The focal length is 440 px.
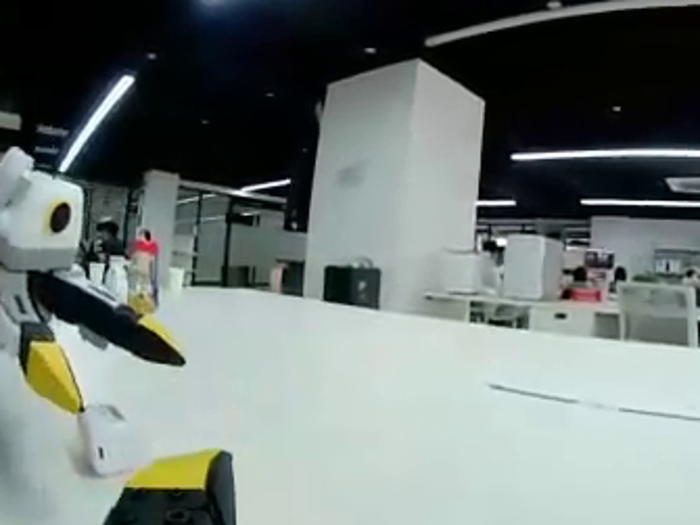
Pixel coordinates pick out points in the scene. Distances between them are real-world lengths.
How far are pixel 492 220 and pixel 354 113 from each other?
242.0 centimetres

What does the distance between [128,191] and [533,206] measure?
234.00 inches

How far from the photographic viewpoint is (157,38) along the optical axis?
3362mm

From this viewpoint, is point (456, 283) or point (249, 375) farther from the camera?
point (456, 283)

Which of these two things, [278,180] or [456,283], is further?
[278,180]

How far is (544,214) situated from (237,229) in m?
4.16

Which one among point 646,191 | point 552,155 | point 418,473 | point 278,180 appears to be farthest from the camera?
point 278,180

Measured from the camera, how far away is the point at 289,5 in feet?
9.57

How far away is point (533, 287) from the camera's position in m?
2.48

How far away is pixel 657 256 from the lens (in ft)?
14.38

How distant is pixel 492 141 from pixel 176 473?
211.03 inches

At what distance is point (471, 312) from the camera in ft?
10.93

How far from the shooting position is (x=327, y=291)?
3327mm

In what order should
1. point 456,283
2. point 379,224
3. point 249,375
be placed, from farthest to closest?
1. point 379,224
2. point 456,283
3. point 249,375

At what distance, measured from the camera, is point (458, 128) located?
3.68 meters

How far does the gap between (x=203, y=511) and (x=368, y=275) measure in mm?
3143

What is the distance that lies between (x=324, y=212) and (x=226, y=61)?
69.30 inches

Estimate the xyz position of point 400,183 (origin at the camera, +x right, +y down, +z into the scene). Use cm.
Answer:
(36.3, -59.2, 324.8)

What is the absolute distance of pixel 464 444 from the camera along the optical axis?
35.0cm

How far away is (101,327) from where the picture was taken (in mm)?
300

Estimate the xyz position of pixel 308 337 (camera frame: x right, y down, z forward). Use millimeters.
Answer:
(-87, 148, 877)

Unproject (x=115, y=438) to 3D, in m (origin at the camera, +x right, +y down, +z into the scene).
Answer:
(-0.206, 0.138, 0.311)
